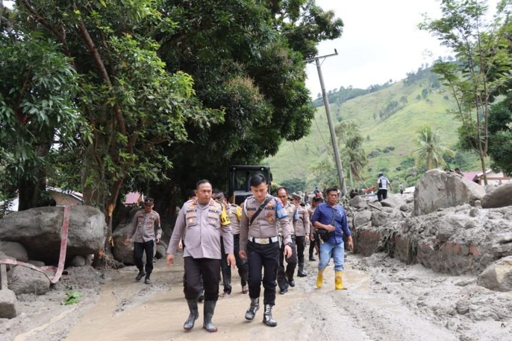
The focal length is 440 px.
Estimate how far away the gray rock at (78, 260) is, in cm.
902.3
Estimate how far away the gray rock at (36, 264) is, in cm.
811.7
